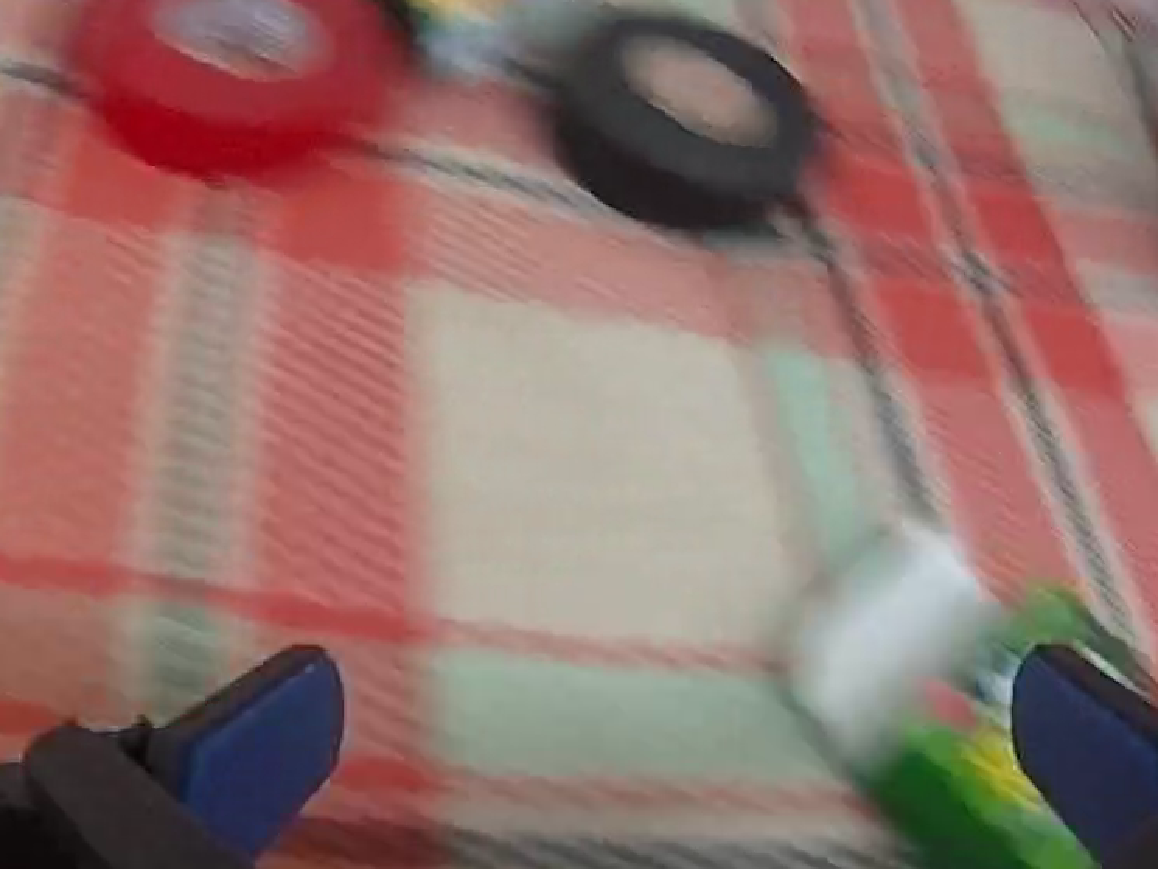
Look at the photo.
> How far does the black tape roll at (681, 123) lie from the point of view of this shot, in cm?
The black tape roll at (681, 123) sits about 29.0 cm away.
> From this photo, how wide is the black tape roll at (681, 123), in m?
I'd put it at 0.069 m.
